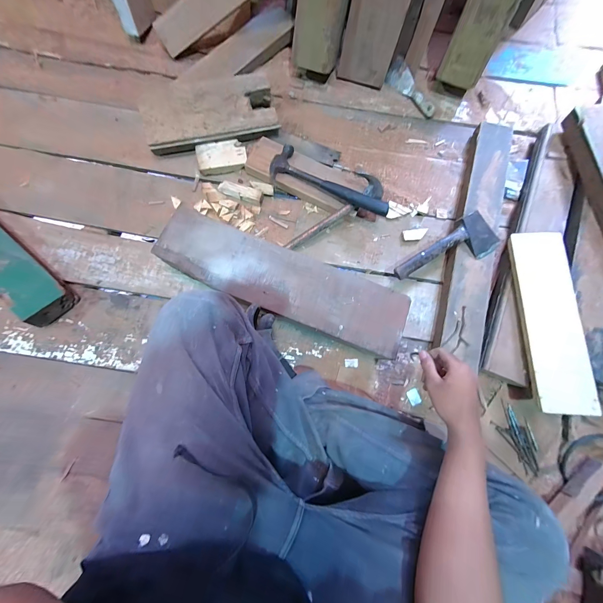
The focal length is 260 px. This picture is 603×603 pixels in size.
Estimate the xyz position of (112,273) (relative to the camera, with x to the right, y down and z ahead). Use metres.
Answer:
(-0.478, -0.071, 0.659)

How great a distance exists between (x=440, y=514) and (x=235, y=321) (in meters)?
0.360

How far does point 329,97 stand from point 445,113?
14.11 inches

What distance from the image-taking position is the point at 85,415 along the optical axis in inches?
23.32

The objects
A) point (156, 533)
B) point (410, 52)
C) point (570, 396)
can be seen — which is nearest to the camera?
point (156, 533)

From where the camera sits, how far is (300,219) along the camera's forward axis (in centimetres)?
70.8

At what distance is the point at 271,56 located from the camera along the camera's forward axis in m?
0.818

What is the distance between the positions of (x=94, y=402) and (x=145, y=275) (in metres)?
0.316

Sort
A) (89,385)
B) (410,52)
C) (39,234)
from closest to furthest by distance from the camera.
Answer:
(89,385) → (39,234) → (410,52)

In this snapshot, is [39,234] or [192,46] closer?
[39,234]

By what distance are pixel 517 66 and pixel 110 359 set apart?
4.886ft

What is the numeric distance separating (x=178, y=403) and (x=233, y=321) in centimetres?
12.7

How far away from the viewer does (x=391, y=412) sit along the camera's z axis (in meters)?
0.505

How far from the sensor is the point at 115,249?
0.668 meters

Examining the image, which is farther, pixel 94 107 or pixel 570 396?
pixel 94 107

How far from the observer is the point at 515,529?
324 millimetres

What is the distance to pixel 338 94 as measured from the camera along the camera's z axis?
2.633ft

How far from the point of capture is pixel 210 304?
36.6 centimetres

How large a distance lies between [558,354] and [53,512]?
109.2 centimetres

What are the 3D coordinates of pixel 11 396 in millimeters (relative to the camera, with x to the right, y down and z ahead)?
(-663, 218, 596)

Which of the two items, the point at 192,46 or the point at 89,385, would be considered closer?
the point at 89,385

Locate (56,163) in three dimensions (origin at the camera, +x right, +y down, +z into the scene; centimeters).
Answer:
(-75.8, -42.5, 80.5)

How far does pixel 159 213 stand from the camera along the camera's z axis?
0.704 meters
